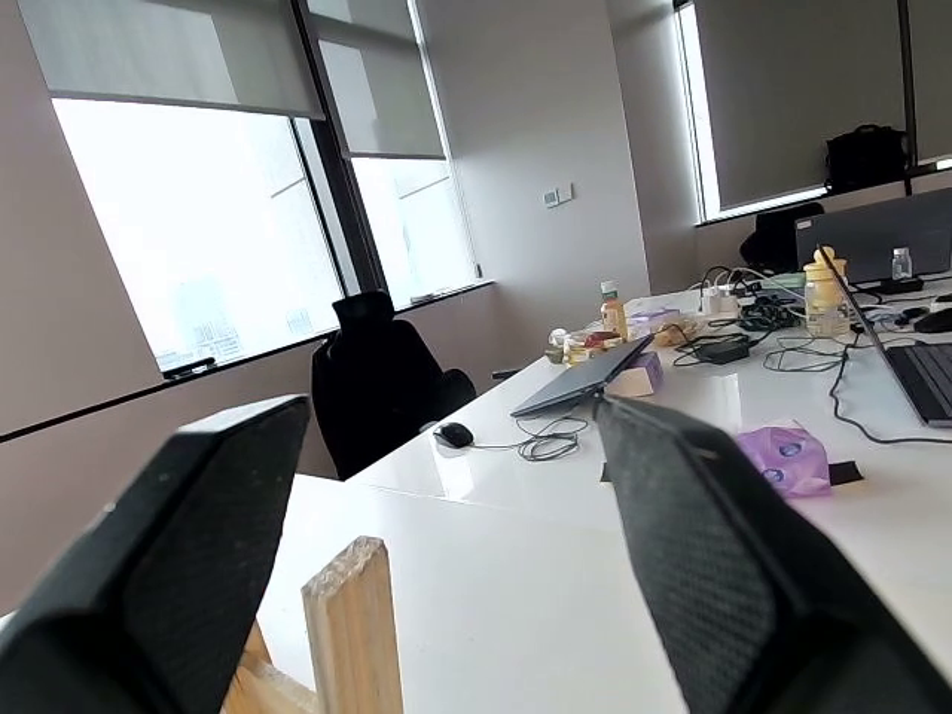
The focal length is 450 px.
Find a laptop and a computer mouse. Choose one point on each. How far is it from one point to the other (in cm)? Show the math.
Laptop: pixel (589, 378), depth ≈ 90.9 cm
Computer mouse: pixel (451, 435), depth ≈ 89.8 cm
Gap across the image ≈ 30.1 cm
Depth gap = 90.9 - 89.8 = 1.1 cm
Distance = sqrt(gap across the image^2 + depth gap^2) = sqrt(30.1^2 + 1.1^2) = 30.1 cm
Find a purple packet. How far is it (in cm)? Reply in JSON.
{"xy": [784, 454], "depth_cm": 49.5}
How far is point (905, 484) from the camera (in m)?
0.478
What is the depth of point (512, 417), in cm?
97.2
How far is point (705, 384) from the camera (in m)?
0.887
